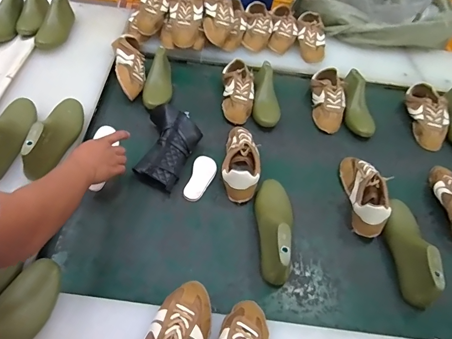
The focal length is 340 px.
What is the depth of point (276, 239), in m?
0.685
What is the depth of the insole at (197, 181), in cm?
83.5
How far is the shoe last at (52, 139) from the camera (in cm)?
77.0
